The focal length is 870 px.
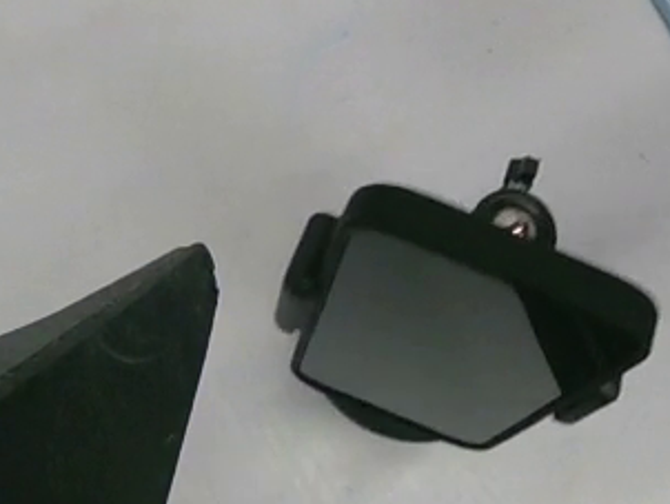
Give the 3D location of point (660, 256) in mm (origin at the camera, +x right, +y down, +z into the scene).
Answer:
(169, 3, 437)

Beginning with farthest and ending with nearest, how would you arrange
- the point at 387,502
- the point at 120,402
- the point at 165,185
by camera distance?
1. the point at 165,185
2. the point at 387,502
3. the point at 120,402

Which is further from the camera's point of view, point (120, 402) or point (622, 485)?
point (622, 485)

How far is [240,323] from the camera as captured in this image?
0.414 m

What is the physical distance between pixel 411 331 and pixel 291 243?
19.3 cm

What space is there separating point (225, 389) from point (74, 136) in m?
0.139

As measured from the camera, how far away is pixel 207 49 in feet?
1.460

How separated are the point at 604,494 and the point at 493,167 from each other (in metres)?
0.167

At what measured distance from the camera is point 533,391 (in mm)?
246

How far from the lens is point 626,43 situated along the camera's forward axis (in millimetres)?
467

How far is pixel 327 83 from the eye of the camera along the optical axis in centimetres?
44.6

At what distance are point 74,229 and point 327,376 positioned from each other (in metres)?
0.174

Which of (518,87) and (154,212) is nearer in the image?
(154,212)

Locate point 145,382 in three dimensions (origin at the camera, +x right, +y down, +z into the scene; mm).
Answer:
(-25, 17, 126)

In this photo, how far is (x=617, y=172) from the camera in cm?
44.7

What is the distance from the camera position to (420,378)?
0.270 meters

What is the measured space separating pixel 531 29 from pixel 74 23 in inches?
9.27

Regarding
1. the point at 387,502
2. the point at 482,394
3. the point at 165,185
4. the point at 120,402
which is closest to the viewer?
the point at 120,402

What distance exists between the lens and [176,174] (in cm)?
42.8

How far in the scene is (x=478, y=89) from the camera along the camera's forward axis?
45.2 cm

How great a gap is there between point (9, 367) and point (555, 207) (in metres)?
0.370

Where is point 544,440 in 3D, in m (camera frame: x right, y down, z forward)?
(0.099, 0.089, 0.410)
